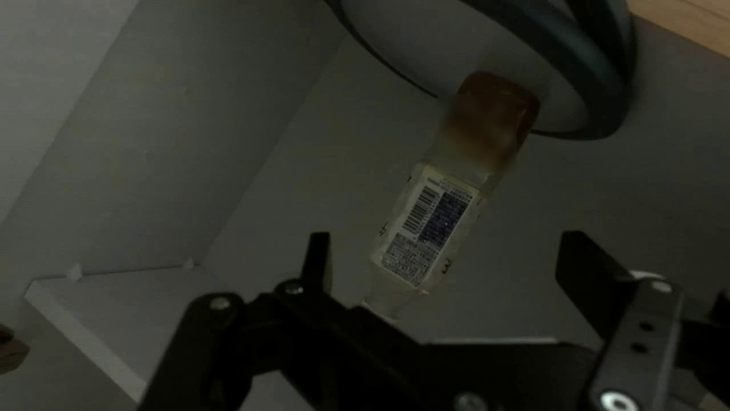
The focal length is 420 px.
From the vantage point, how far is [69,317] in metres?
0.33

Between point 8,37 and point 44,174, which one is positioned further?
point 44,174

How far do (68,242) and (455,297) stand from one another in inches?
14.88

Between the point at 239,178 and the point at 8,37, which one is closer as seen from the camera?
the point at 8,37

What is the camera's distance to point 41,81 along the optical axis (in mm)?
257

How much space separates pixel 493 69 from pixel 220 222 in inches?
14.89

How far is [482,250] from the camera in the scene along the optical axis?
47.2 cm

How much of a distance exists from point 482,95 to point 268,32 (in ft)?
0.73

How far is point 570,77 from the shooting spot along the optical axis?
9.79 inches

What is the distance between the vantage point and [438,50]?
348 mm

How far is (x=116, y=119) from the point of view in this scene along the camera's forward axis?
0.32 metres

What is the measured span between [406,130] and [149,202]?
0.946 feet

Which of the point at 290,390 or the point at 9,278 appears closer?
the point at 9,278

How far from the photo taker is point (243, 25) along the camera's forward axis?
381mm

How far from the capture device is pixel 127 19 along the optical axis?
0.28 m

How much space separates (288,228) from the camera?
1.742ft

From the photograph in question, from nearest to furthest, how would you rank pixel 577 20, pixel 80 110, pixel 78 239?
pixel 577 20, pixel 80 110, pixel 78 239

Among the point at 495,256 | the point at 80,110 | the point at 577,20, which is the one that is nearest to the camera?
the point at 577,20

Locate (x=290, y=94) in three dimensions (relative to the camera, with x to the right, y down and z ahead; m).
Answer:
(-0.095, -0.137, 0.510)

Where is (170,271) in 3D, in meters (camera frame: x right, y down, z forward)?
(-0.230, 0.075, 0.487)

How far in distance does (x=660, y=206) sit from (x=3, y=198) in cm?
57.0

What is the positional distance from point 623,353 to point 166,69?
0.36 metres

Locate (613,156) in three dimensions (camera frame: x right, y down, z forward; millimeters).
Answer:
(231, -47, 393)
